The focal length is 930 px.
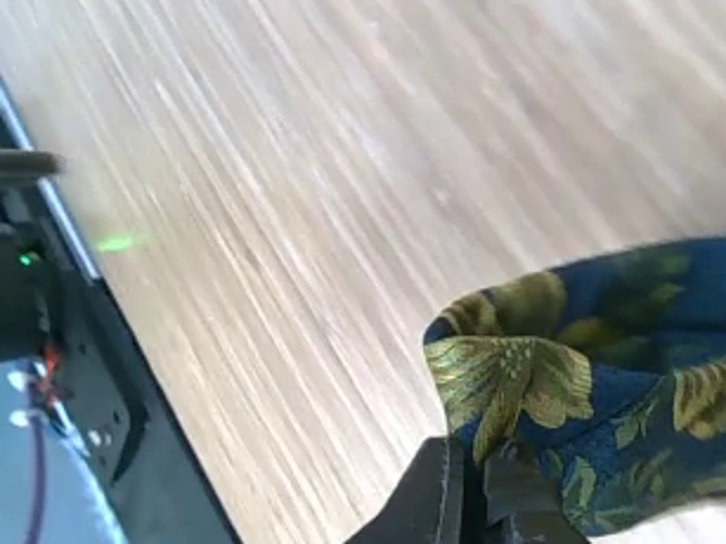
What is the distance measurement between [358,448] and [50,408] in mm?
283

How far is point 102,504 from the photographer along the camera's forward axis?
19.57 inches

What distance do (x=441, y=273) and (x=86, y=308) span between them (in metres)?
0.250

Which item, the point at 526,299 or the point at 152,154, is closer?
the point at 526,299

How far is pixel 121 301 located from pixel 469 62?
256mm

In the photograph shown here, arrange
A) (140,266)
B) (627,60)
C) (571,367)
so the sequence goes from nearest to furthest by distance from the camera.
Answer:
(571,367)
(627,60)
(140,266)

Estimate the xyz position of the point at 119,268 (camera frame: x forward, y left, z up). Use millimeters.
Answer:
(425, 105, 1)

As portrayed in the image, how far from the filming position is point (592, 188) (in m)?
0.196

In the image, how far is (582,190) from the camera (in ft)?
0.652

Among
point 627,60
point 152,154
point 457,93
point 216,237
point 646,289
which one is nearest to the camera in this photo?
point 646,289

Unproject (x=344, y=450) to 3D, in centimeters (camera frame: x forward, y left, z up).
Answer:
(30.1, 0.6, -5.8)

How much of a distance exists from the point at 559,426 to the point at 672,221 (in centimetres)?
6.1

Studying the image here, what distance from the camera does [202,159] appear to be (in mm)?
341

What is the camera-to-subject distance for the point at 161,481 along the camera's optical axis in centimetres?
43.0

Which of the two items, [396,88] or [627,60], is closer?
[627,60]

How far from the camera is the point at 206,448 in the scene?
390mm

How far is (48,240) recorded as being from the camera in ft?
1.522

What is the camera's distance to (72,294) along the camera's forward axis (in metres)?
0.455

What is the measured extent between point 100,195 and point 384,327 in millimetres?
202

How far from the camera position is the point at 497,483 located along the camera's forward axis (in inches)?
4.78

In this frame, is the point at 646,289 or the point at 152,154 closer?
the point at 646,289

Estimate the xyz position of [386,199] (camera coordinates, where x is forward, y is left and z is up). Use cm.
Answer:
(25.7, -0.7, 1.9)

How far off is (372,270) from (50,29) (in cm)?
23.7
